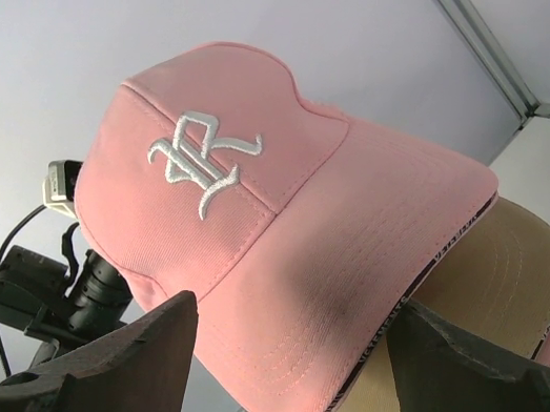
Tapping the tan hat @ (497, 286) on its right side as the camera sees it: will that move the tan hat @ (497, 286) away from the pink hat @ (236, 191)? no
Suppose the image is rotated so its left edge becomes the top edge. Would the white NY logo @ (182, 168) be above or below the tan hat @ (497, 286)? above
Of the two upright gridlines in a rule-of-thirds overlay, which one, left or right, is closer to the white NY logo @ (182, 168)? left
